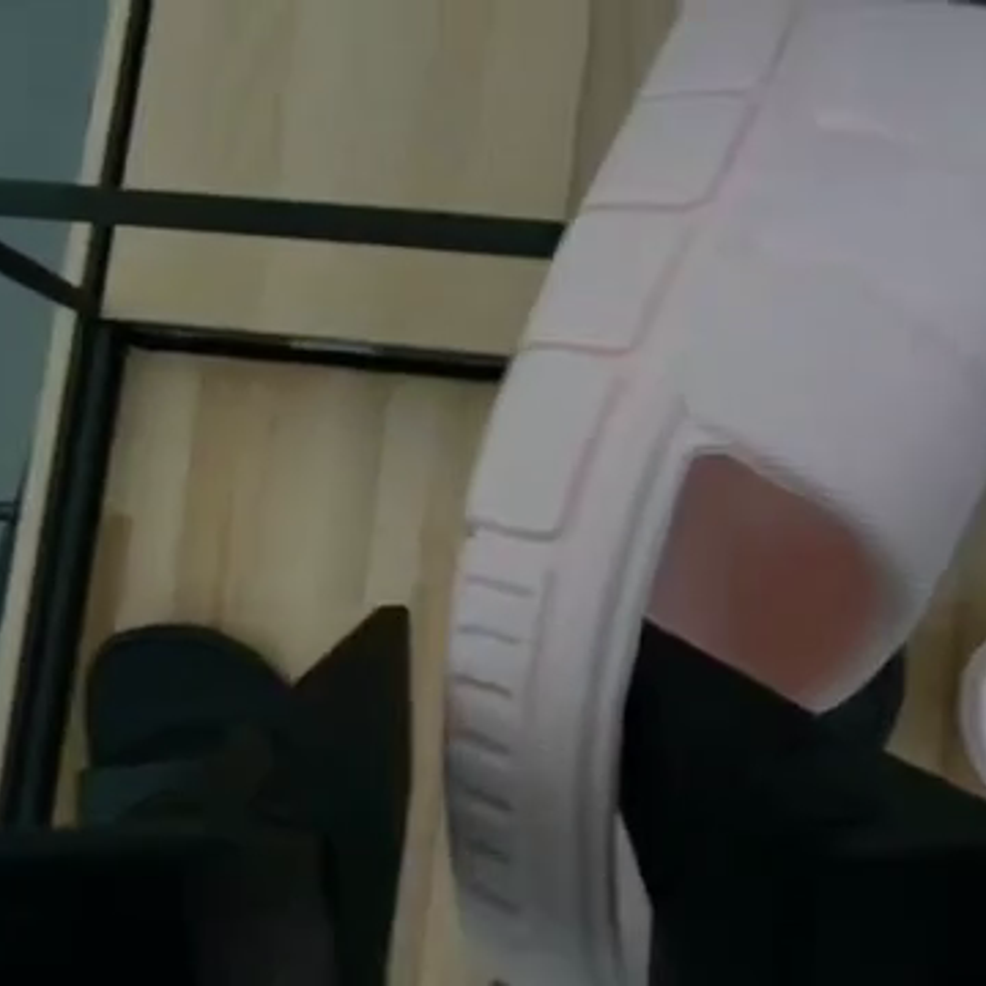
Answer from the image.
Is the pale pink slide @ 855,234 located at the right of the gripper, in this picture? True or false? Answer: True.
